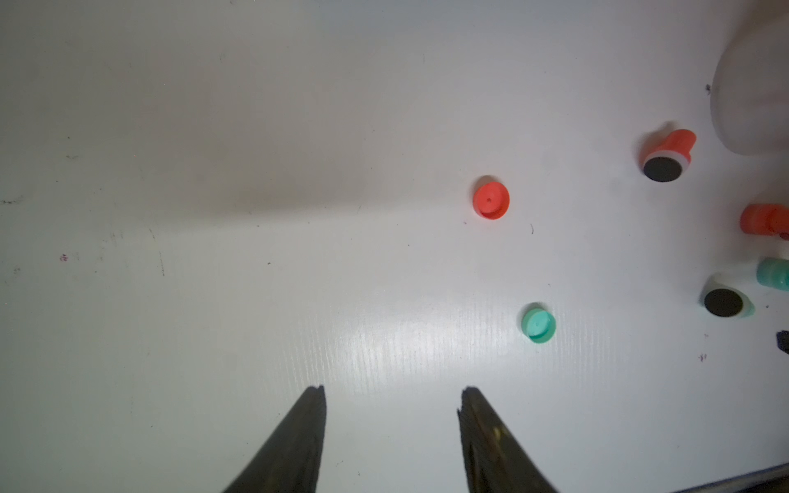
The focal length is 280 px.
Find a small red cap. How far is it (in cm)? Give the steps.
Location: (491, 196)
Opposite edges: (491, 182), (491, 219)
Size in the image = 219 - 182 = 37 px
Physical size ≈ 2.6 cm
Depth = focal length · physical size / size in the image = 280 · 2.6 / 37 = 19.7 cm
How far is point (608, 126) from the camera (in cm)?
21.8
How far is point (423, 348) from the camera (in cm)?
22.1
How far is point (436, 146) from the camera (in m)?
0.201
